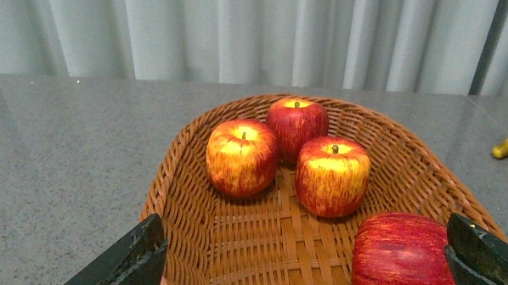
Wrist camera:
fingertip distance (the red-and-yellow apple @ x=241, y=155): 0.193 meters
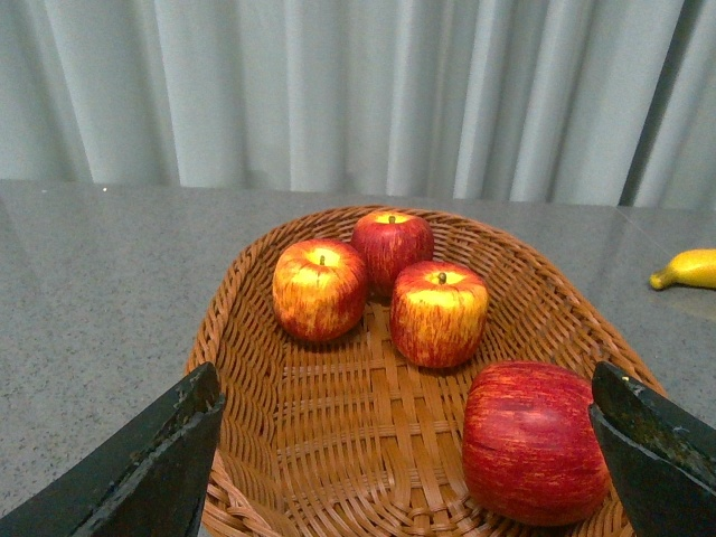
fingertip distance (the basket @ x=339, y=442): 0.169 meters
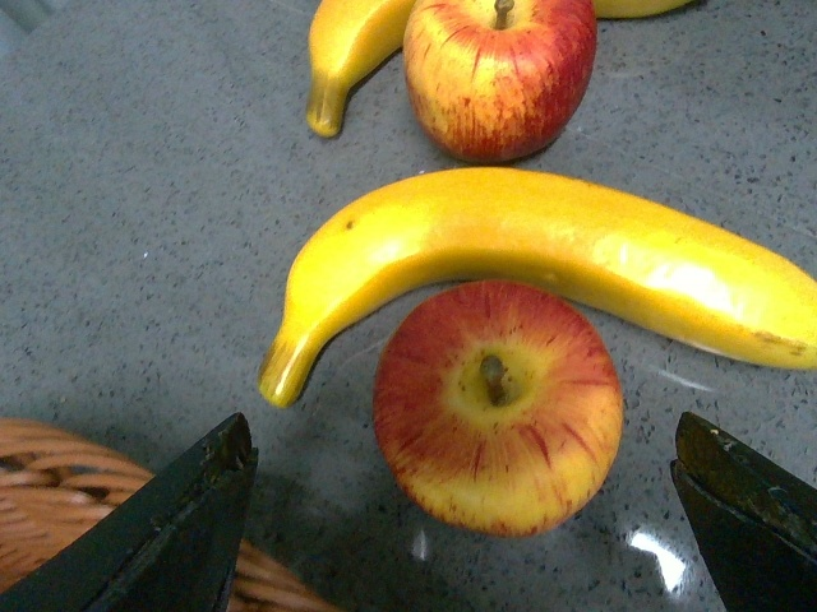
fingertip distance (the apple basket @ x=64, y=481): 0.103 meters
